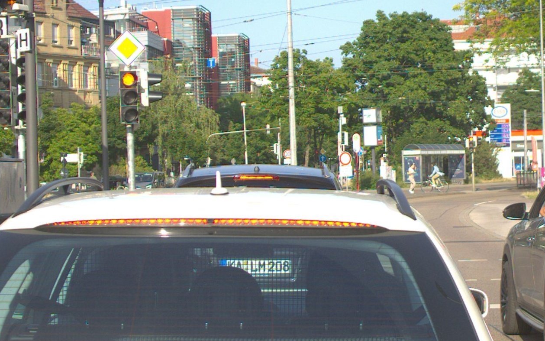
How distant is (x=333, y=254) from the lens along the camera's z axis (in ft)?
12.0

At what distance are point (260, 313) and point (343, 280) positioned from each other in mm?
357

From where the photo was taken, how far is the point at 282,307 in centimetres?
345

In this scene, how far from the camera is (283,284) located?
3.46 m

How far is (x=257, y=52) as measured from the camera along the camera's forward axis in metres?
54.9

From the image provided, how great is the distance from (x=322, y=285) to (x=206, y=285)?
282mm

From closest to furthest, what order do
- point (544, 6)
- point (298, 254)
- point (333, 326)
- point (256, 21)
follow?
point (333, 326) < point (298, 254) < point (256, 21) < point (544, 6)

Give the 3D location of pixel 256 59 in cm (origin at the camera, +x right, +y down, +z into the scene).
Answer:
(-60, -407, 5470)

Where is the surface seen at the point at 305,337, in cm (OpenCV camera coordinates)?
(8, 38, 344)

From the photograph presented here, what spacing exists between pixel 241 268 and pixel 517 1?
68.5m

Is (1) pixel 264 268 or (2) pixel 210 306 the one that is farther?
(1) pixel 264 268

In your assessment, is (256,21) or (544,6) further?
(544,6)

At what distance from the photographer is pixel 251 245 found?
378cm

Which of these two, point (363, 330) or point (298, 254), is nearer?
point (363, 330)

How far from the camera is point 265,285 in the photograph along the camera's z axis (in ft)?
11.8

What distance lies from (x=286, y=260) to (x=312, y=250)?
0.51ft

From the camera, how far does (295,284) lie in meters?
3.46

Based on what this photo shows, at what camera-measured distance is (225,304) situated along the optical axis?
3.84 m

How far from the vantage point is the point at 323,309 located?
355 centimetres

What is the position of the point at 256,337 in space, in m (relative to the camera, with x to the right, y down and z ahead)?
(-0.04, 0.39, 3.47)

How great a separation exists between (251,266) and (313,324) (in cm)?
21

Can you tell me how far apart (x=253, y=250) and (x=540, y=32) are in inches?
2580

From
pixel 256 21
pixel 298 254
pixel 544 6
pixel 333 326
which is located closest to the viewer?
pixel 333 326
